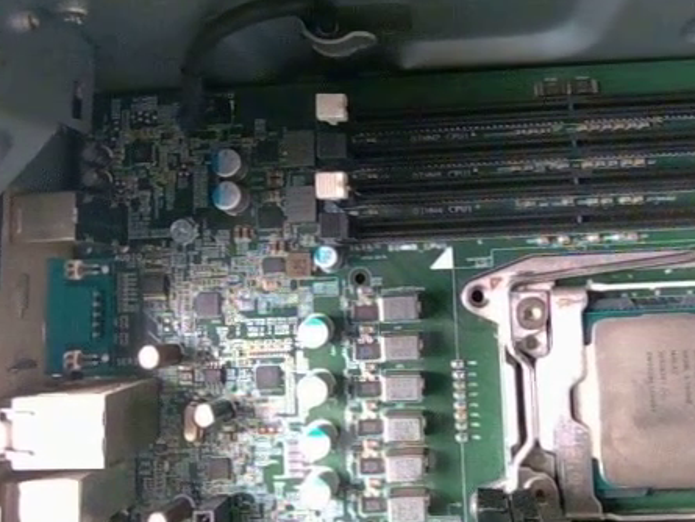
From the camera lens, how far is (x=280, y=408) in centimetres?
17.2

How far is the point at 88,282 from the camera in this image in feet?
0.58

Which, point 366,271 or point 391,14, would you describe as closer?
point 391,14

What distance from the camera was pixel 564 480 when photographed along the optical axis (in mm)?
154

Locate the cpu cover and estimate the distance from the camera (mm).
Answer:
[542,368], 156 mm

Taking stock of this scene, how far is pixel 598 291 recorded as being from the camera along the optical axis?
15.7cm

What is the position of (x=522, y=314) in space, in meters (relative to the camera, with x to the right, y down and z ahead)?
(0.045, 0.014, 0.157)

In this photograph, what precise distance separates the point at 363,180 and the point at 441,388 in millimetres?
60

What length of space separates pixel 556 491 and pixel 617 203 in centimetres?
7.6

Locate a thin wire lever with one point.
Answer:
[637,260]

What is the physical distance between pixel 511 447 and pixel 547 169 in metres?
0.07

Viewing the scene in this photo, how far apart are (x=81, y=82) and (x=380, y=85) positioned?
7.5 centimetres

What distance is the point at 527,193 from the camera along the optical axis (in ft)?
0.54

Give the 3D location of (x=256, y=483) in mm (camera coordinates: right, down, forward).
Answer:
(-24, 60, 173)

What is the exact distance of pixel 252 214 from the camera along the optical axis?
176 millimetres

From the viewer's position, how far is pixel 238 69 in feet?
0.55

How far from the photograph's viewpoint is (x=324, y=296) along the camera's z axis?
172 millimetres

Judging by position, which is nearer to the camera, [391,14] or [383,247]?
[391,14]

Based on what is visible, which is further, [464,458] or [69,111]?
[464,458]
